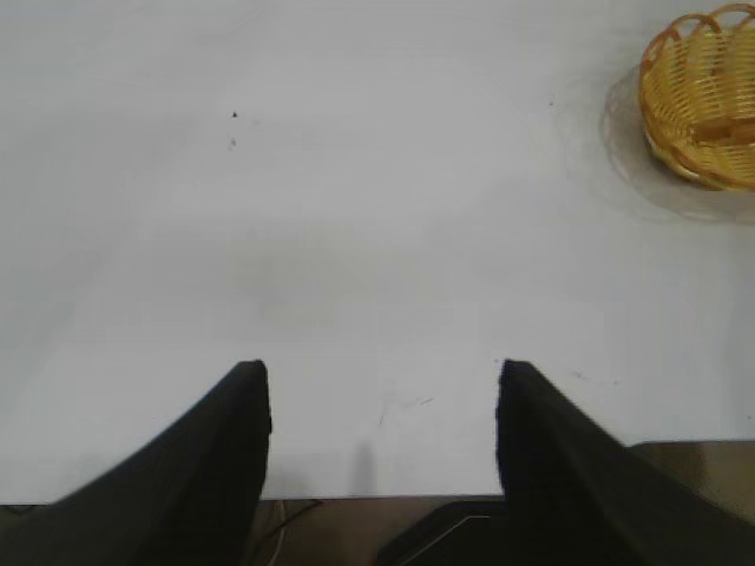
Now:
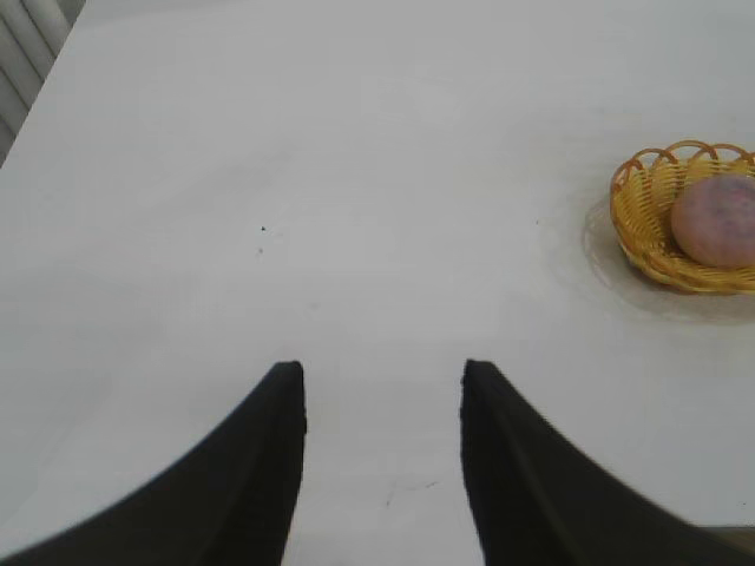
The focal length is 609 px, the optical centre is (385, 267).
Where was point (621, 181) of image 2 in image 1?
[653, 55]
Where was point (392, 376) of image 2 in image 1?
[385, 286]
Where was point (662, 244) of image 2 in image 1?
[691, 131]
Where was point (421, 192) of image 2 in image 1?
[418, 67]
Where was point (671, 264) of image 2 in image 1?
[700, 158]
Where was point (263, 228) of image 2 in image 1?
[235, 114]
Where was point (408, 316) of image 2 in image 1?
[403, 218]
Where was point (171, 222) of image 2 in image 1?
[130, 106]
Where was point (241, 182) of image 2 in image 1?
[207, 54]
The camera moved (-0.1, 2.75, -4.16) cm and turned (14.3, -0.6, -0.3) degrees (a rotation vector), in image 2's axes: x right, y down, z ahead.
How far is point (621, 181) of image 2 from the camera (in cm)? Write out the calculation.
Same point in image 1: (653, 55)
Lens distortion: small
Without the rotation = (653, 55) rotated by (-14.3, 0.6, 0.3) degrees = (647, 216)
Disparity in y = 216 - 181 = 35 px
Pixels from centre = 216 - 267 = -51 px
Depth = (focal length * move down - pixels from centre * move ahead) / disparity = (609 * 2.75 - (-51) * (-4.16)) / 35 = (1674.75 - 212.16) / 35 = 1462.59 / 35 = 41.8 cm
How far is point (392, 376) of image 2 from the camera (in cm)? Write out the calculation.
Same point in image 1: (385, 286)
Lens distortion: small
Without the rotation = (385, 286) rotated by (-14.3, 0.6, 0.3) degrees = (391, 443)
Disparity in y = 443 - 376 = 67 px
Pixels from centre = 443 - 267 = 176 px
Depth = (focal length * move down - pixels from centre * move ahead) / disparity = (609 * 2.75 - 176 * (-4.16)) / 67 = (1674.75 - (-732.16)) / 67 = 2406.91 / 67 = 35.9 cm
